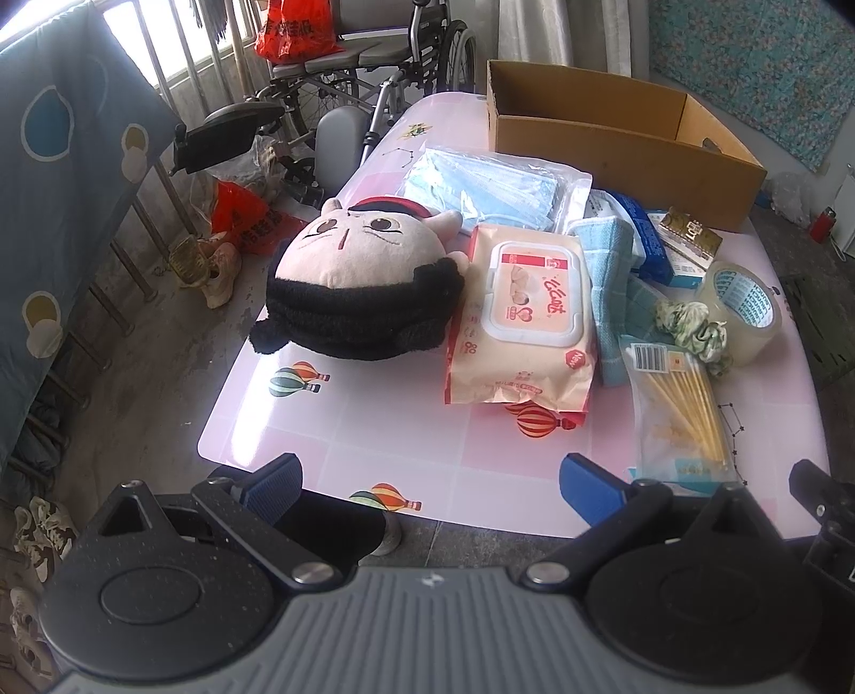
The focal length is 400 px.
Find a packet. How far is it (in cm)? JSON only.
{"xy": [521, 338], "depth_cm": 26.8}
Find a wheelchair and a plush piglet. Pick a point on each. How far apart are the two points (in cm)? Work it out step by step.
Wheelchair: at (336, 114), depth ~ 81.1 cm
Plush piglet: at (363, 285), depth ~ 23.5 cm
Difference in the image plane ~ 59.1 cm
Depth difference = 81.1 - 23.5 = 57.6 cm
Straight-line distance = sqrt(difference in the image plane**2 + depth difference**2) = sqrt(59.1**2 + 57.6**2) = 82.5 cm
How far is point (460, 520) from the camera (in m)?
0.25
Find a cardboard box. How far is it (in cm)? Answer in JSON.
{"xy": [648, 143], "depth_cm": 34.5}
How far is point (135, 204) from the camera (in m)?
1.01
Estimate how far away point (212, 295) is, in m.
1.03
